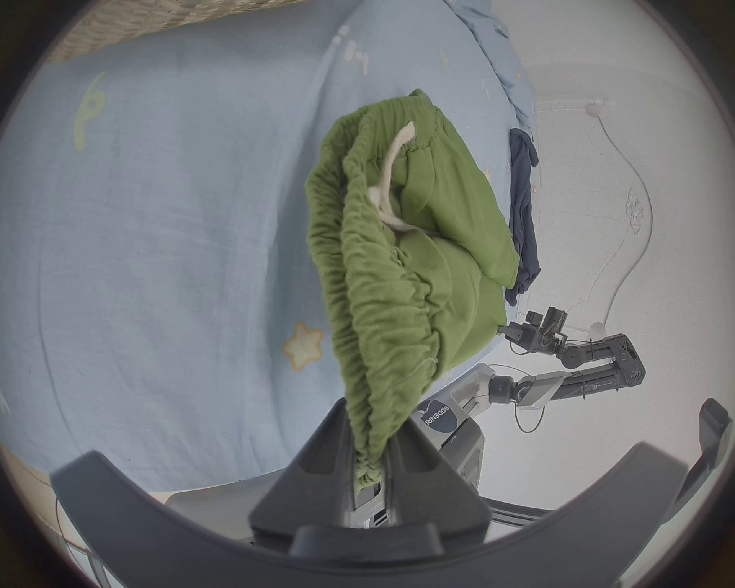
The distance from the camera to point (212, 376) is one hundred millimetres.
Measured in 3D, the distance from point (237, 317) to point (293, 451) is one hundred forty-two millimetres.
From the viewpoint of this photo, point (261, 163) is ninety-five millimetres away.
As the crow flies, point (482, 401) to point (261, 163) is six hundred sixty-five millimetres.
distance from point (271, 294) to point (212, 376) is roughly sixty-six millimetres
